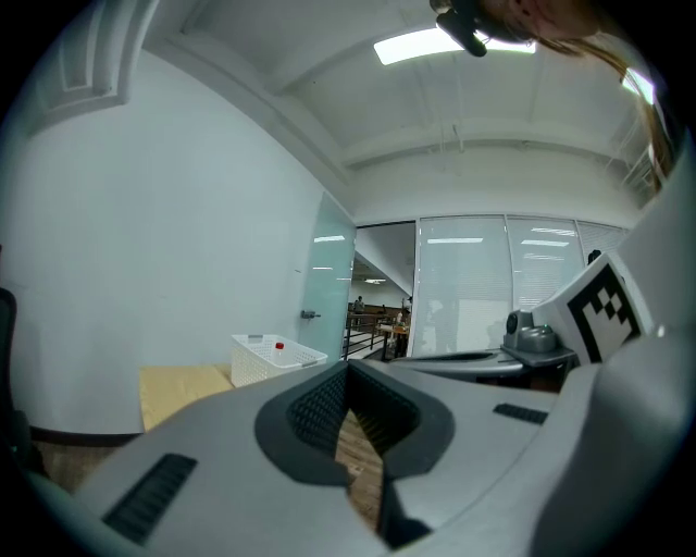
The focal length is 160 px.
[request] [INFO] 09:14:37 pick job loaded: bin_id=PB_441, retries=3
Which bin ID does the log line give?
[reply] The bin ID in the log line is PB_441.
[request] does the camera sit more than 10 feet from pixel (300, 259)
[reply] No.
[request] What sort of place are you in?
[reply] It looks like an indoor office or workspace room.
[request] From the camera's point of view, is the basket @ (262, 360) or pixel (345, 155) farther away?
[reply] Pixel (345, 155).
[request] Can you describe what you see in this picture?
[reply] Past my grey and black gripper, a white basket with a small red item sits by a light wooden surface in a white-walled room, with a glass door open to a larger space beyond.
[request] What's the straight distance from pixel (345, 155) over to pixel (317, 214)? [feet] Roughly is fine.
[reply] 4 feet.
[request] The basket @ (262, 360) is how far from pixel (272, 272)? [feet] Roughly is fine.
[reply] 3 feet.
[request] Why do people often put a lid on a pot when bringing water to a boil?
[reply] A lid traps heat and steam, so the water boils sooner.
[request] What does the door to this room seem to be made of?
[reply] Frosted or tinted glass
